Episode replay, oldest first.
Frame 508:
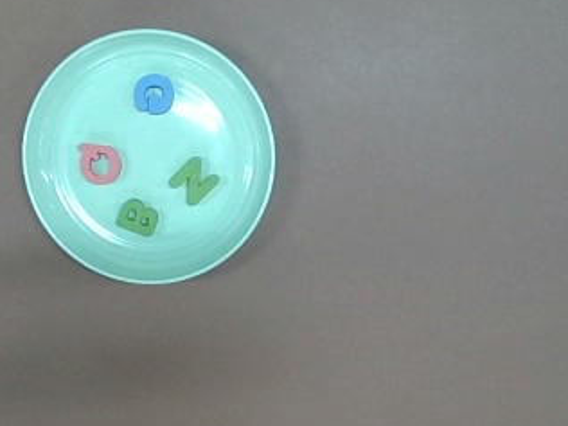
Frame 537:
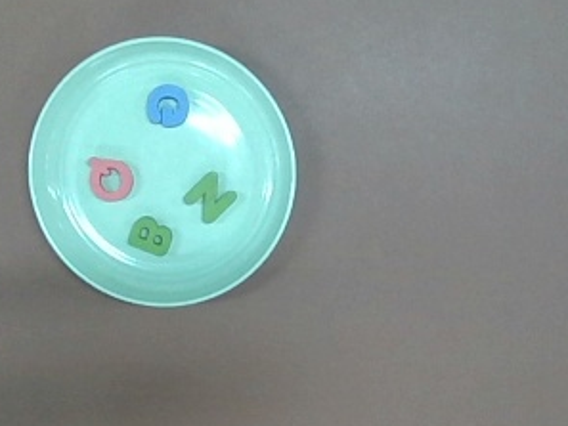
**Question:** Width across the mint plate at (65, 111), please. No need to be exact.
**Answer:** About 200 mm across.

